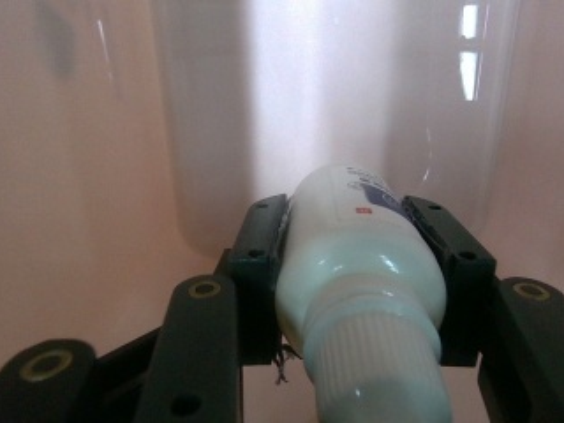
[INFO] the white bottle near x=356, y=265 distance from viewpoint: 0.070 meters
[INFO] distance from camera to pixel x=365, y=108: 0.158 meters
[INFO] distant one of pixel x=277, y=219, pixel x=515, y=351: pixel x=277, y=219
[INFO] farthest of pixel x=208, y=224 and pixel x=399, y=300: pixel x=208, y=224
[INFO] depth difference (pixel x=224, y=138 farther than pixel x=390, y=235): 0.092 meters
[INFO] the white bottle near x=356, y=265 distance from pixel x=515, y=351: 0.029 meters
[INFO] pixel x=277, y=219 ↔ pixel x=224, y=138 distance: 0.082 meters
